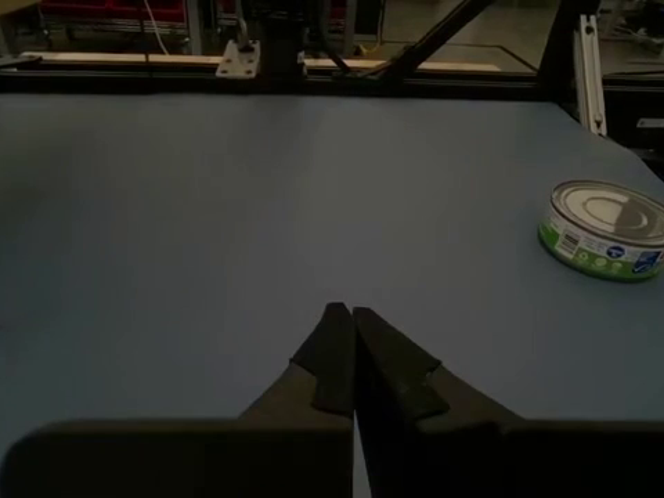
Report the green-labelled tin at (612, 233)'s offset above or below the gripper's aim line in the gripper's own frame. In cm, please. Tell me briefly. The gripper should go 3.1 centimeters down.
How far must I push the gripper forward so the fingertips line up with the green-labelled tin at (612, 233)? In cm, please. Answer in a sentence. For the fingertips to be even with the green-labelled tin, the arm must advance 18.1 centimeters.
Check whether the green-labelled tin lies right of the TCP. yes
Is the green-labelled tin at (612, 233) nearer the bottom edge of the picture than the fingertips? No.
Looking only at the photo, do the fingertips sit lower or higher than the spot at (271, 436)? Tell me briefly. In the photo, the fingertips appear higher than the spot at (271, 436).
